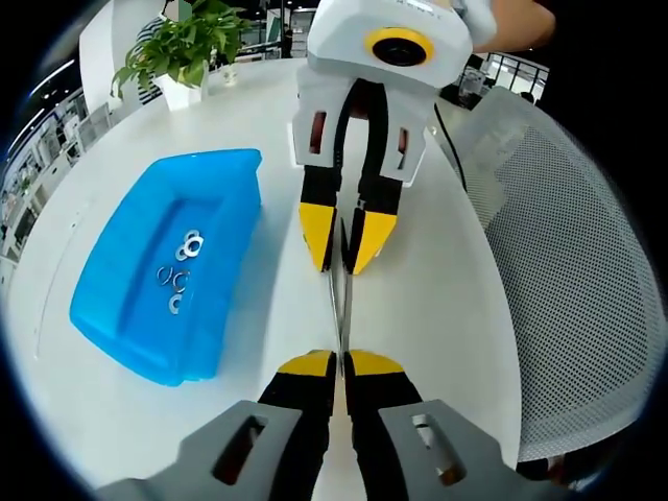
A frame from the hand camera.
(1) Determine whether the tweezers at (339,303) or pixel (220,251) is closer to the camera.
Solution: Should be pixel (220,251).
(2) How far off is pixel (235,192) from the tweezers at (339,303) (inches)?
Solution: roughly 3.9in
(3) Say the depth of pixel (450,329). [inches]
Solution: 5.3in from the camera.
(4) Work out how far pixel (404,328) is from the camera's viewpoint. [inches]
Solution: Roughly 5.3in.
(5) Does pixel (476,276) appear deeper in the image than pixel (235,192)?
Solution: yes
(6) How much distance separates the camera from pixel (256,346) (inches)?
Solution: About 4.7in.
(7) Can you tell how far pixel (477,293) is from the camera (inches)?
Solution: The camera is 6.1in from pixel (477,293).
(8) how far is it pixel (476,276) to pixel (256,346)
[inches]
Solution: Approximately 7.1in.
